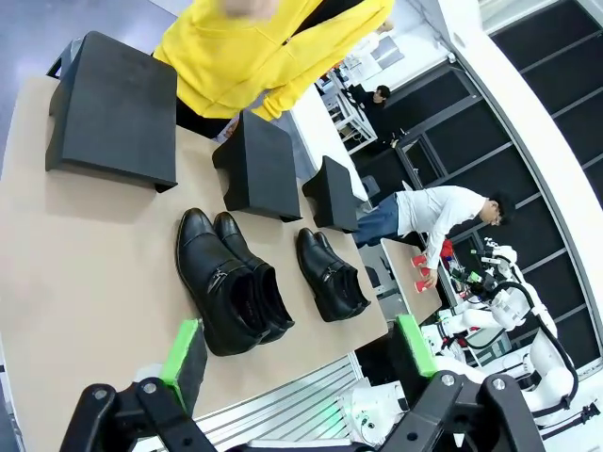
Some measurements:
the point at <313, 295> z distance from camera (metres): 0.883
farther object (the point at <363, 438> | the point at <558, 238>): point at <558, 238>
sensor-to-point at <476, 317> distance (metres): 1.900
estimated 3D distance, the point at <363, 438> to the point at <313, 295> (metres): 0.518
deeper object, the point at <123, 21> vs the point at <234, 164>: point at <123, 21>
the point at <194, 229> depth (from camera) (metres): 0.575
